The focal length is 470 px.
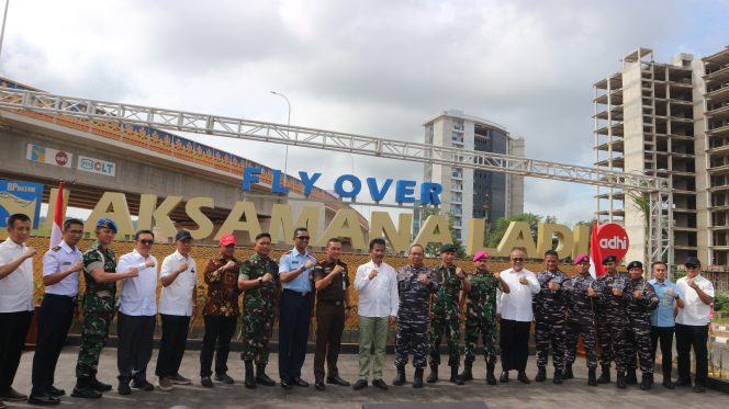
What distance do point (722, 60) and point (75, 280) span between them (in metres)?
58.1

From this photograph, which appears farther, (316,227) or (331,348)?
(316,227)

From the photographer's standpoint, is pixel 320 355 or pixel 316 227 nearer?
pixel 320 355

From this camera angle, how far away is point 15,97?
1309 cm

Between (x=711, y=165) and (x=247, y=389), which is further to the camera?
(x=711, y=165)

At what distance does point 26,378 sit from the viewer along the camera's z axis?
4988 mm

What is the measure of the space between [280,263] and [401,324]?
1.57 meters

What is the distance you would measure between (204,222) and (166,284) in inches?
215

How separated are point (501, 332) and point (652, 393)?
1.83 meters

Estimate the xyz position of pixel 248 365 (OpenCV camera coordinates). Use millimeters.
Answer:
(-1228, 1710, 4965)

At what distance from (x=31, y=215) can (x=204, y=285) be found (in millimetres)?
5521

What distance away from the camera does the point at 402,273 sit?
5602 mm

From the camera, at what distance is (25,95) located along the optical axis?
1262 cm

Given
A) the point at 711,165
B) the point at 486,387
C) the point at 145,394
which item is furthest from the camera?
the point at 711,165

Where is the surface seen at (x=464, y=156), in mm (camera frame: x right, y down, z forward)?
(3257, -1566, 15188)

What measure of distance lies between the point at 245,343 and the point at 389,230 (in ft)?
18.6

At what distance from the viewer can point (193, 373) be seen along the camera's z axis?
5.60 meters

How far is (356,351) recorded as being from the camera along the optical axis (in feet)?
24.7

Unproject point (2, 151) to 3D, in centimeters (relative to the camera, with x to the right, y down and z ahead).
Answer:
(-1080, -157, 1398)

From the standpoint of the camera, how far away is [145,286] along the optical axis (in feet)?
15.4

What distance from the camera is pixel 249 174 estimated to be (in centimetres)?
1300

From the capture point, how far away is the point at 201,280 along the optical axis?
7.76 m

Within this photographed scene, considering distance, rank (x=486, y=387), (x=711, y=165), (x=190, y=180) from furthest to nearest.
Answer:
(x=711, y=165) → (x=190, y=180) → (x=486, y=387)
